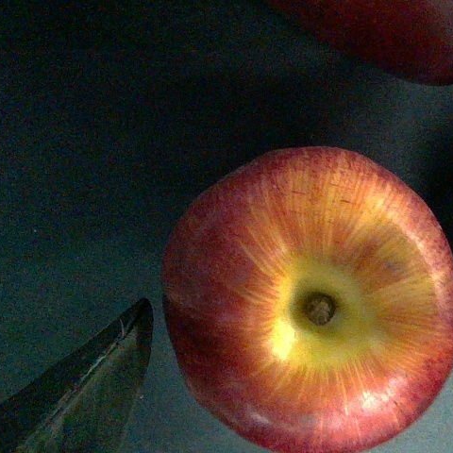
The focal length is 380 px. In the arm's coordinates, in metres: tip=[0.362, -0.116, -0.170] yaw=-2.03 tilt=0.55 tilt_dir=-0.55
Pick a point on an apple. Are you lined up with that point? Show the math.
Apple: at (257, 236)
Where the gripper would land: (305, 315)
Gap right in the picture ~ -0.014 m
Gap up in the picture ~ 0.021 m
Picture right, in the arm's axes = (cos(yaw), sin(yaw)) = (cos(-2.03), sin(-2.03)) = (-0.443, -0.896)
Picture up, in the arm's axes = (-sin(yaw), cos(yaw)) = (0.896, -0.443)
Move = gap right * picture right + gap up * picture up = -0.014 * (-0.443, -0.896) + 0.021 * (0.896, -0.443) = (0.025, 0.003) m
New position = tip + move = (0.362, -0.116) + (0.025, 0.003) = (0.387, -0.113) m
Distance to move = sqrt(0.025**2 + 0.003**2) = 0.025 m
Lined up (within 0.02 m)? 0.025 >= 0.02, so no
